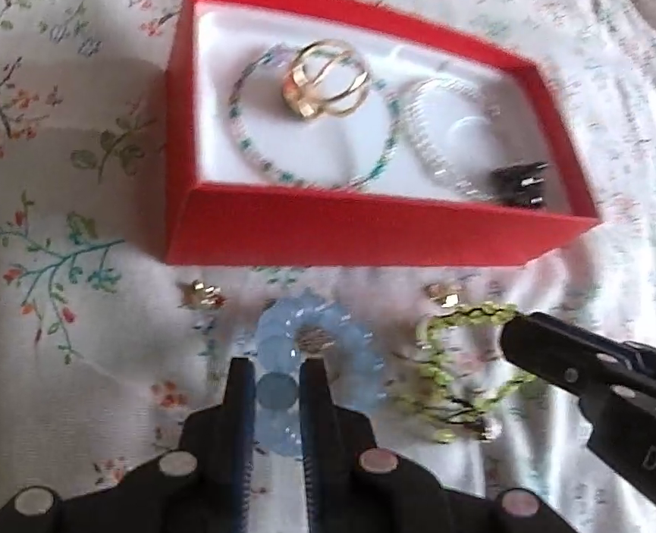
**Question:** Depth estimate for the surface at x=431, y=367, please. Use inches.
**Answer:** 7.5 inches

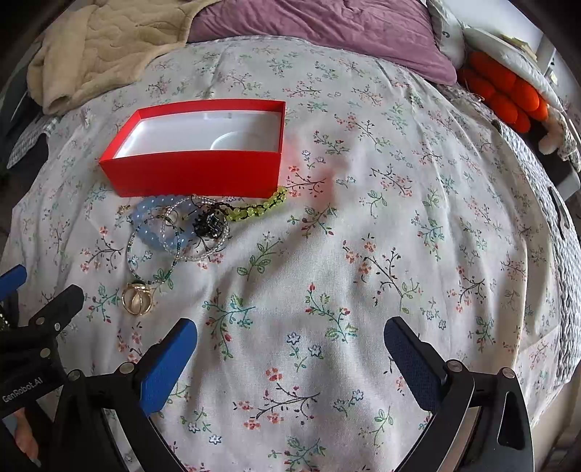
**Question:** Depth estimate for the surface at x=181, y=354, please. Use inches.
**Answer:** 3.3 inches

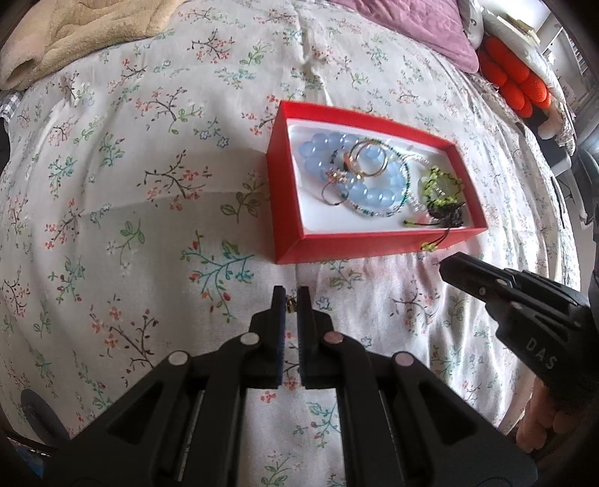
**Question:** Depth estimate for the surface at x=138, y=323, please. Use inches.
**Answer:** 4.7 inches

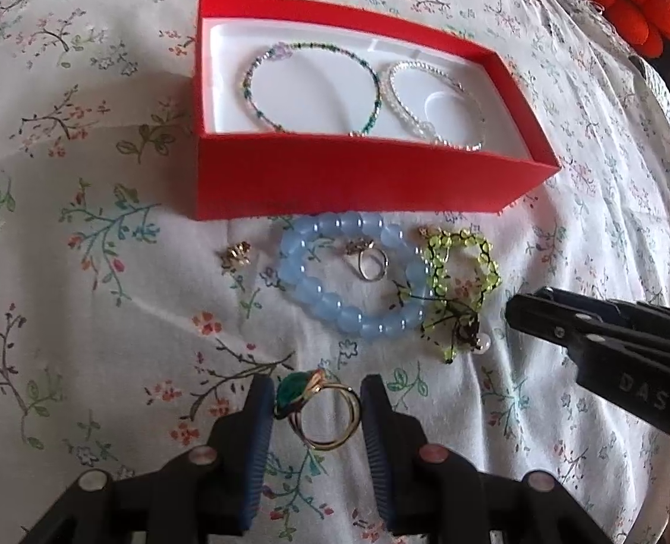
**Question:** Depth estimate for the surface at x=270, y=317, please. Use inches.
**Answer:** 5.8 inches

